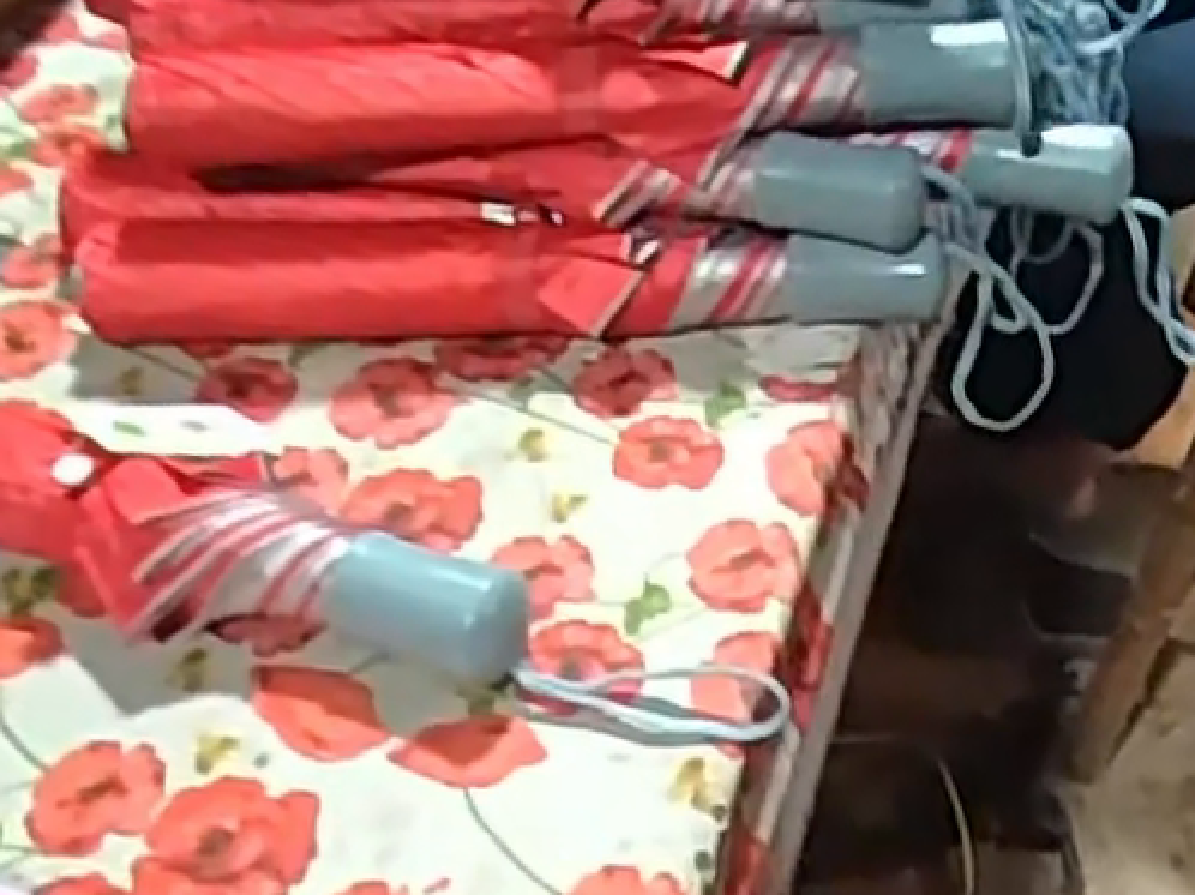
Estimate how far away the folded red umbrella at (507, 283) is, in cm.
63.4
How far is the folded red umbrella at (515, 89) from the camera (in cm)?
60.6
